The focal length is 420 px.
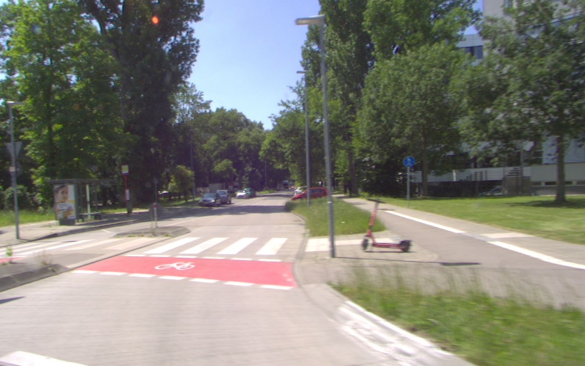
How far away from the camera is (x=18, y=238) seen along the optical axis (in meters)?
15.4

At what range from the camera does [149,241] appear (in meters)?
13.0

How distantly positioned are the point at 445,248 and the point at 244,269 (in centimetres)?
492

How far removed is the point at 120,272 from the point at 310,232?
7.78 metres

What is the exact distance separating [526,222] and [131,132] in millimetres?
34663

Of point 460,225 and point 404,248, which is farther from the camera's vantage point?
point 460,225

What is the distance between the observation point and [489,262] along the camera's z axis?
843 centimetres

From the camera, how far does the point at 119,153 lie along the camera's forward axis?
32339 mm

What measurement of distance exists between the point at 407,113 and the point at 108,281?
33.0 m

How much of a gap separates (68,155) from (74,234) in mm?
14017

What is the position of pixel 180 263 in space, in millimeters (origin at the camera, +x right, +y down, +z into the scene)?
(-2497, 1711, 9081)

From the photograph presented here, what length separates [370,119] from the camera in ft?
118

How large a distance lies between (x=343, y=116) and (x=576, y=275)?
1865 inches

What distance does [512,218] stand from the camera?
16060mm

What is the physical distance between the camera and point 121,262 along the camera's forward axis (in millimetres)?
9186

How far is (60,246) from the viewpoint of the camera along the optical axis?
40.9 ft

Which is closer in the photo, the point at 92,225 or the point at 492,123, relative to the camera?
the point at 92,225

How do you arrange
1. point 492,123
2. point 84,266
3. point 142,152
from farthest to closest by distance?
point 142,152 > point 492,123 > point 84,266

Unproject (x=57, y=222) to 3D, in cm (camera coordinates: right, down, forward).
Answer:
(-1243, 199, 2091)

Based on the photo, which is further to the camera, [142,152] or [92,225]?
[142,152]

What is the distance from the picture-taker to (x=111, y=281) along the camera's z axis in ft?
23.6

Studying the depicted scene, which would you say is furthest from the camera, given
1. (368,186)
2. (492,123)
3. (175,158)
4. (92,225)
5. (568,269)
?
(175,158)

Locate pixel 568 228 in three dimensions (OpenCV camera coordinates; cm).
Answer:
(751, 121, 1239)
